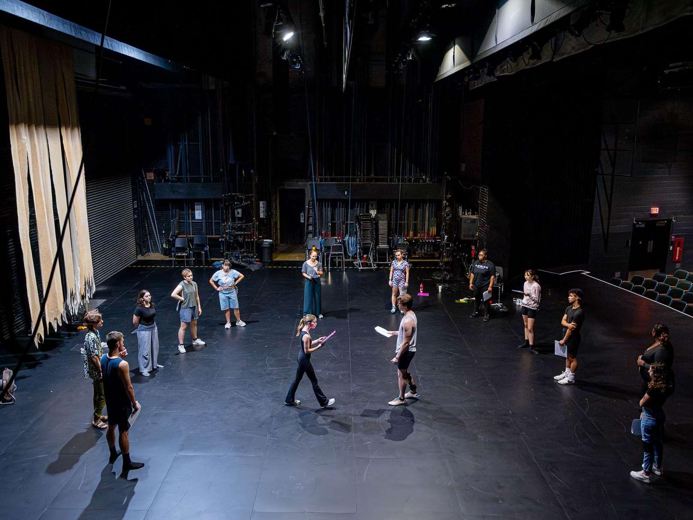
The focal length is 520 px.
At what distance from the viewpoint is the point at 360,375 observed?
8.95 meters

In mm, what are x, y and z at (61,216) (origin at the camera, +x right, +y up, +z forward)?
(-6214, 941, 10977)

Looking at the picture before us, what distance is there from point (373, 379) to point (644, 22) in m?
6.37

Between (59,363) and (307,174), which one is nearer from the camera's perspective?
(59,363)

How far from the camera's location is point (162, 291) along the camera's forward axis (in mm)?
13795

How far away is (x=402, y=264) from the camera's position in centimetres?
1177

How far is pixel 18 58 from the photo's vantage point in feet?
29.4

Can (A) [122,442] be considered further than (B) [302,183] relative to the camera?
No

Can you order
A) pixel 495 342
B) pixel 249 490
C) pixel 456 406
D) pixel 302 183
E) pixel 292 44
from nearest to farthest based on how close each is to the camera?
pixel 249 490 → pixel 456 406 → pixel 495 342 → pixel 292 44 → pixel 302 183

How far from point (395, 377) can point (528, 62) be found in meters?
7.14

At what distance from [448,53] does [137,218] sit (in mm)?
11702

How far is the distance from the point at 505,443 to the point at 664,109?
12.4 m

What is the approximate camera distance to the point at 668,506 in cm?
589

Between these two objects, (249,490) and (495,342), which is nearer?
(249,490)

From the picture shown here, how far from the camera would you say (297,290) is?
14.2 m

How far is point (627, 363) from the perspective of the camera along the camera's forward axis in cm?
959

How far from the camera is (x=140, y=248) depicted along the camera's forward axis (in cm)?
1833

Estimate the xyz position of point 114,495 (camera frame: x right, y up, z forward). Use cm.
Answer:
(-269, -272, 584)

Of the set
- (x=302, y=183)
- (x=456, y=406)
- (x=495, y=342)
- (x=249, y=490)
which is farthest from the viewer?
(x=302, y=183)

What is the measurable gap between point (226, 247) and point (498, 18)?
10824 millimetres

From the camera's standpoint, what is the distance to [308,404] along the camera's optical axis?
313 inches

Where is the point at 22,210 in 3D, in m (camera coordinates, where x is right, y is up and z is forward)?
(-6.08, 0.93, 9.44)

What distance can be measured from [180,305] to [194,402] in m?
2.37
